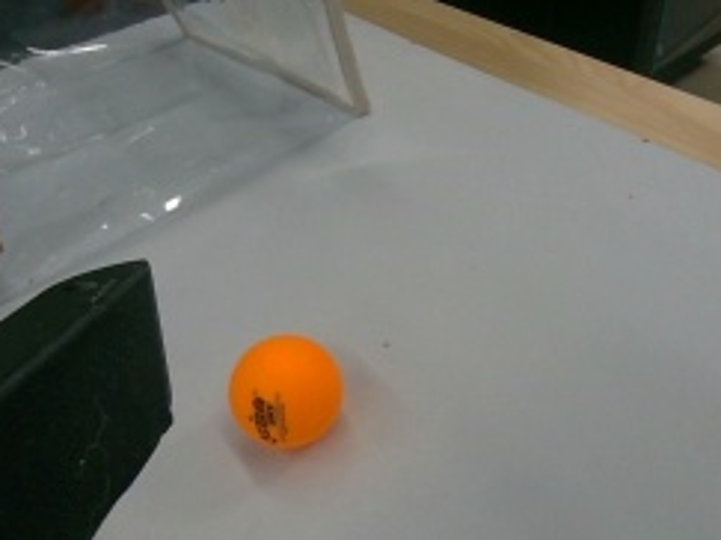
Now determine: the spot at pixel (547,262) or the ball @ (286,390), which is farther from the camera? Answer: the spot at pixel (547,262)
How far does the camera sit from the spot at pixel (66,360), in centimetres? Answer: approx. 7.3 centimetres
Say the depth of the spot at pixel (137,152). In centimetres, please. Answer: approx. 40.9 centimetres
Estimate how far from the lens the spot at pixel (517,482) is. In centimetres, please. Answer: approx. 21.7 centimetres
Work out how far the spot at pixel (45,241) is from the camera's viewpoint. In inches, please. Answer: approx. 13.9 inches
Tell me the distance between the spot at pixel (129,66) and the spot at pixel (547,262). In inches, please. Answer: approx. 14.3 inches
